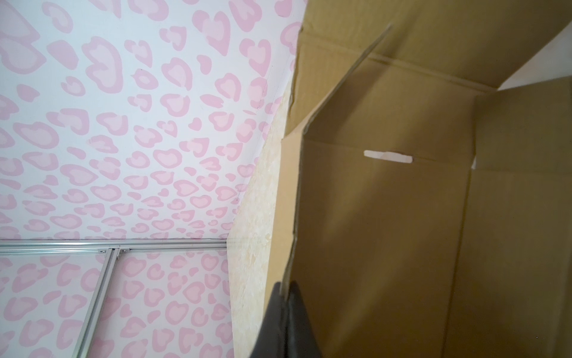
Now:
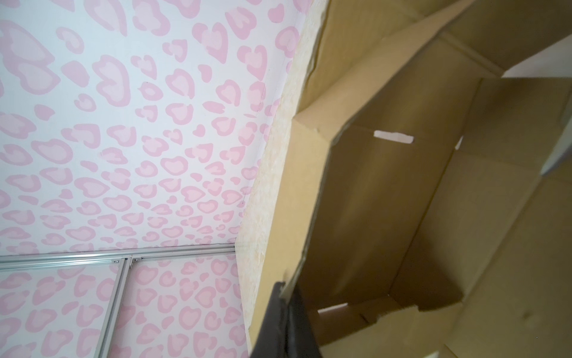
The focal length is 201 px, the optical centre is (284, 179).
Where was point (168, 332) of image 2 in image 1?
[153, 326]
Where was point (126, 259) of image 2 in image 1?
[113, 250]
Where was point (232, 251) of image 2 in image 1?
[224, 246]
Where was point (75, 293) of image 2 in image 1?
[58, 282]
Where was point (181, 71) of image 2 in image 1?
[178, 61]
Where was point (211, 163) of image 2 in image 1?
[206, 158]
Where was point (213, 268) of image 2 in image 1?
[203, 263]
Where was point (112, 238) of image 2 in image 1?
[100, 228]
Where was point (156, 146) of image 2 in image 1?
[149, 137]
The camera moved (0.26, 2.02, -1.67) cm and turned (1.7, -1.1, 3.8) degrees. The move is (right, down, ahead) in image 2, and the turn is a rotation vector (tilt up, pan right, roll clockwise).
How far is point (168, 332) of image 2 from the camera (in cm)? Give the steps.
Match in image 1: (153, 326)
Lens distortion: small, but non-square pixels can throw off triangulation
Depth ≈ 65.4 cm
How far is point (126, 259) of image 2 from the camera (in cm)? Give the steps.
Match in image 1: (113, 250)
Lens distortion: small
Without the rotation = (113, 250) rotated by (-1.7, 1.1, -3.8) degrees = (123, 267)
Shift in y = 267 - 259 = 8 px, too small to triangulate
Depth ≈ 73.1 cm
